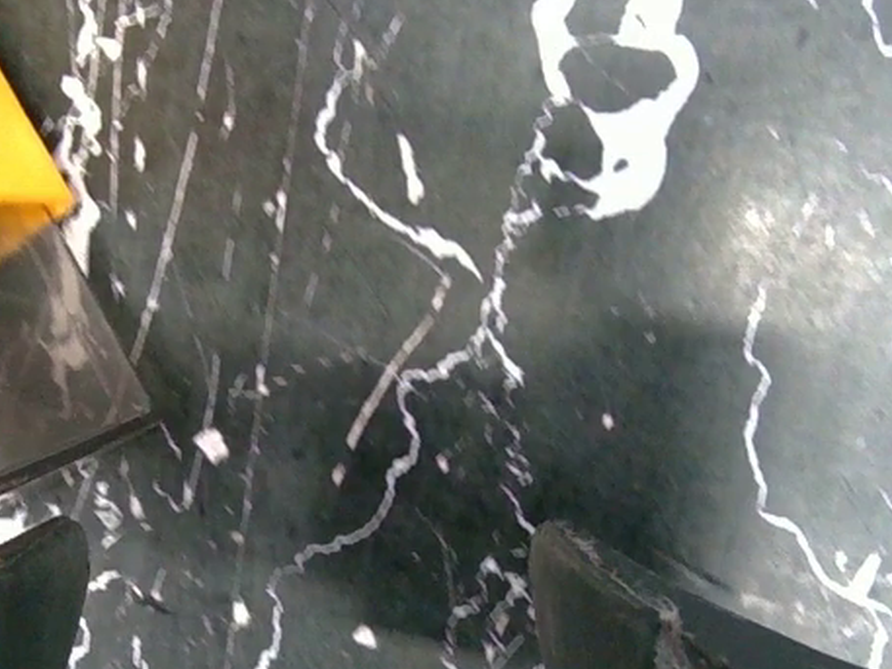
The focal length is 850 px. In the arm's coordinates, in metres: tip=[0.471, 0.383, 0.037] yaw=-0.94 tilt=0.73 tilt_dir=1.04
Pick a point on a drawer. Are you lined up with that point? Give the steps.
Drawer: pixel (6, 381)
Where the gripper would land if lowered straight down: (333, 511)
Offset right in the image ≈ -0.043 m
Offset up in the image ≈ 0.029 m
Image right, in the arm's axes = (cos(yaw), sin(yaw)) = (cos(-0.94), sin(-0.94)) = (0.590, -0.808)
Image up, in the arm's axes = (-sin(yaw), cos(yaw)) = (0.808, 0.590)
Move = offset right * image right + offset up * image up = -0.043 * (0.590, -0.808) + 0.029 * (0.808, 0.590) = (-0.002, 0.052) m
New position = tip + move = (0.471, 0.383) + (-0.002, 0.052) = (0.469, 0.435) m
Distance to move = sqrt((-0.002)^2 + 0.052^2) = 0.052 m
Lined up (within 0.02 m)? 0.052 >= 0.02, so no
